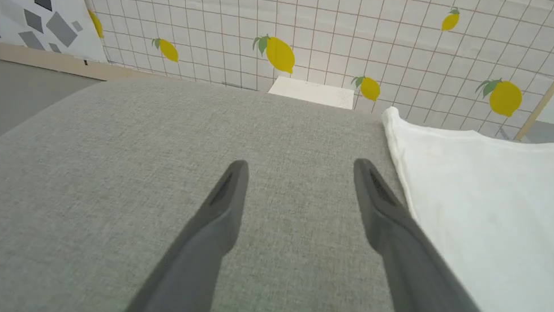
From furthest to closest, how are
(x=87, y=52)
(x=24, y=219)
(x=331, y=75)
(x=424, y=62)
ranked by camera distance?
(x=87, y=52) → (x=331, y=75) → (x=424, y=62) → (x=24, y=219)

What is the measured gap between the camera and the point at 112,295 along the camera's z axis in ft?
0.42

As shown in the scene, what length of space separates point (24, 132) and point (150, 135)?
0.10 meters

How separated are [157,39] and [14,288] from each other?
842mm

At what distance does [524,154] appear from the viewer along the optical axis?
229 millimetres

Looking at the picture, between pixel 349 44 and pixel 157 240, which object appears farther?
pixel 349 44

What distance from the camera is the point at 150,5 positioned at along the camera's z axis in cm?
76.3

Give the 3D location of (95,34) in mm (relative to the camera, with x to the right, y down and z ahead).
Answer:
(-567, -380, 866)

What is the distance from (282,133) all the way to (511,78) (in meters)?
0.71

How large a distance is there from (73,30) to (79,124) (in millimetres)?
885

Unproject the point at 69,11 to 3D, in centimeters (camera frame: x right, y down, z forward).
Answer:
(-62.9, -44.0, 83.4)

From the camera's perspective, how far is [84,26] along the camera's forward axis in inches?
33.76

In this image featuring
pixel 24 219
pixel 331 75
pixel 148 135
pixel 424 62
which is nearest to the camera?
pixel 24 219

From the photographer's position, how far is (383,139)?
237 millimetres

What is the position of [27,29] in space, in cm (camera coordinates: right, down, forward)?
(-84.2, -42.7, 92.2)

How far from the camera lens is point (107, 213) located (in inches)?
6.44

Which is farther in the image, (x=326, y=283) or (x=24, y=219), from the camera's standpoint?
(x=24, y=219)

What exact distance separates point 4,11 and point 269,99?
3.837 feet

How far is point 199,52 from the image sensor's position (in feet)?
2.68

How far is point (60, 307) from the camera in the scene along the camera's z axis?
0.403 feet

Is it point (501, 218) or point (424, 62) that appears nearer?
point (501, 218)

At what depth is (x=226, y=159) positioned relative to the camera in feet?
0.67
